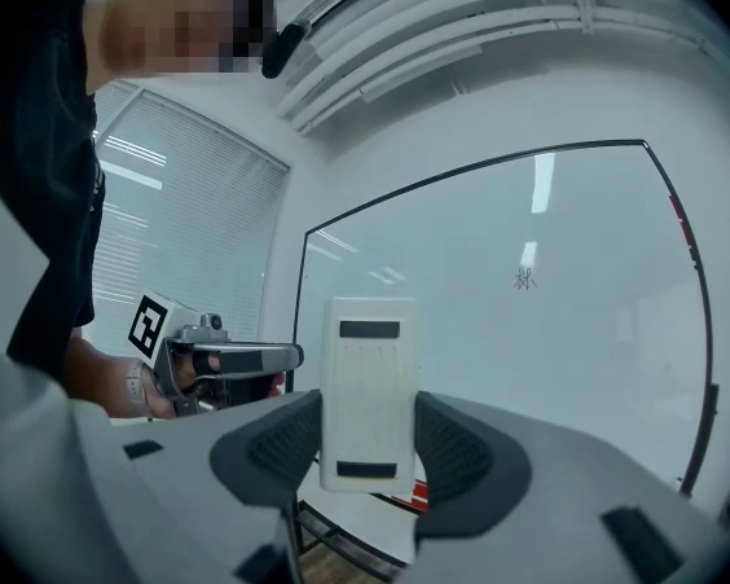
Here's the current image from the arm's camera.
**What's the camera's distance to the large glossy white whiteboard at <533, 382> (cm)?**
Approximately 29.0 centimetres.

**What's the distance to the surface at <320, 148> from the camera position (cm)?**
Estimated at 143.2 centimetres.

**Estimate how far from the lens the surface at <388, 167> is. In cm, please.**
Its depth is about 105.9 centimetres.

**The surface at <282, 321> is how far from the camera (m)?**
The camera is 1.103 metres from the surface at <282, 321>.

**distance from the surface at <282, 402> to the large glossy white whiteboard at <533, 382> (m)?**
Roughly 0.441 metres in a straight line.

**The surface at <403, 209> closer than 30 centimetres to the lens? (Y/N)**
N

